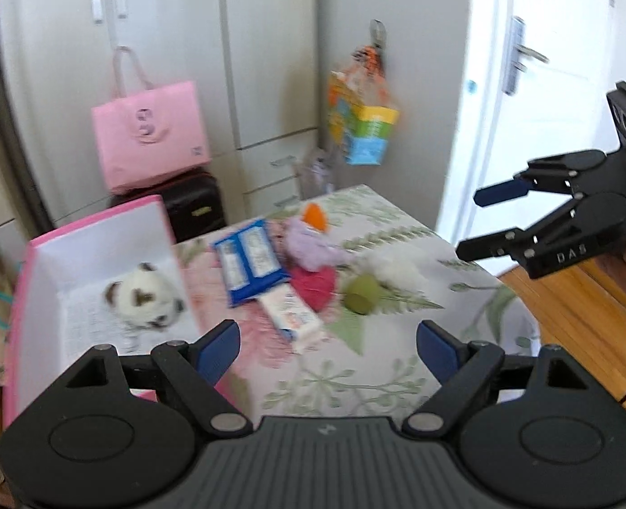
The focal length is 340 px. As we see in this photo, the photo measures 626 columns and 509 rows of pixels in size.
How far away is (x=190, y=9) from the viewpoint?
75.5cm

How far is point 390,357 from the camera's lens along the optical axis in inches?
13.72

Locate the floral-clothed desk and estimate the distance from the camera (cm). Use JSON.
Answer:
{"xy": [366, 374], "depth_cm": 33.4}

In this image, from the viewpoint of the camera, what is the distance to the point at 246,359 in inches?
13.85

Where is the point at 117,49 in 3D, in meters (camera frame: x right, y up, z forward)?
(-0.568, 0.579, 0.705)

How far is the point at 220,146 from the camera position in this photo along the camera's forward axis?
1095mm

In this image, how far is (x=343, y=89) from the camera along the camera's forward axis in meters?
0.90

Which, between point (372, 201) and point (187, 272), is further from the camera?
point (372, 201)

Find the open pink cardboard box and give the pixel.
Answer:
(24, 284)

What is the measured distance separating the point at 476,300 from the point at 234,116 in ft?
3.19

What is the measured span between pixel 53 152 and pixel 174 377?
1057 millimetres

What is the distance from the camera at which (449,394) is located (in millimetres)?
68

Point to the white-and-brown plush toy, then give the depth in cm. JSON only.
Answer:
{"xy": [144, 295], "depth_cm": 33.2}

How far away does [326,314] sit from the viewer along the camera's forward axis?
400 mm

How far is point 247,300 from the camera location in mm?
417

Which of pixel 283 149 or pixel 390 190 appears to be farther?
pixel 283 149

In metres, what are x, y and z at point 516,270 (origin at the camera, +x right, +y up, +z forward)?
(0.939, -0.078, 1.353)

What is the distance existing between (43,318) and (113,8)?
85.4 cm

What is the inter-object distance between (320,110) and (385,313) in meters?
1.04

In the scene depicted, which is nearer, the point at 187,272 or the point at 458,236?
the point at 187,272
